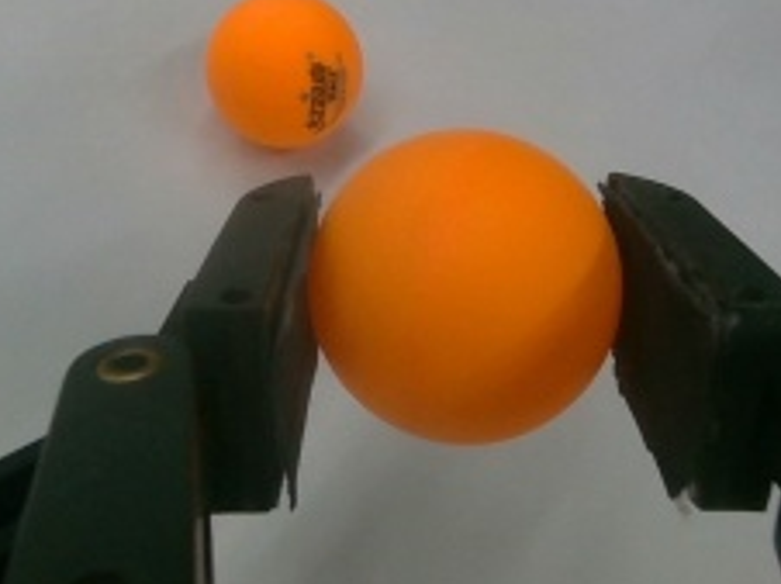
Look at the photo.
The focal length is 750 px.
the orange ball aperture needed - 34 mm
